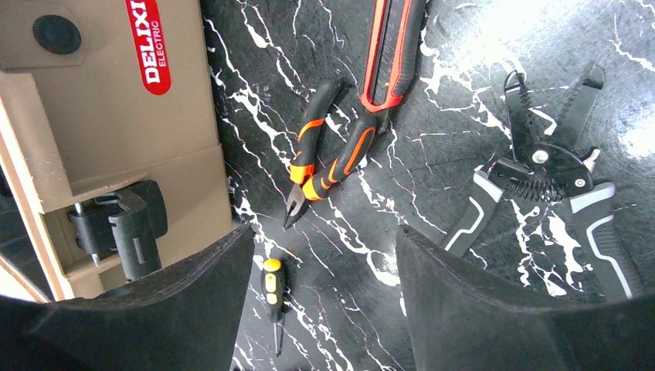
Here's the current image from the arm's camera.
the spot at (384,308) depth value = 0.30 m
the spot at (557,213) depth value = 0.20 m
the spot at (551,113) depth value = 0.18 m
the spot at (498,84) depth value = 0.19 m
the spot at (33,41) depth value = 0.20 m
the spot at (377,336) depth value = 0.32 m
